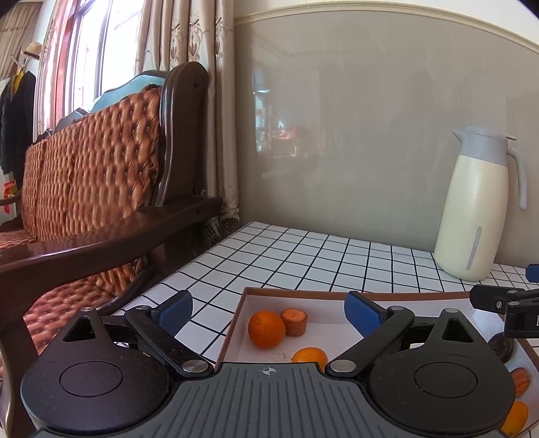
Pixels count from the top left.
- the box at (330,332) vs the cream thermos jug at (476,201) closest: The box.
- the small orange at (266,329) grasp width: 3.8 cm.
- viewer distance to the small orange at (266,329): 24.3 cm.
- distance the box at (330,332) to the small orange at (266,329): 8.2 cm.
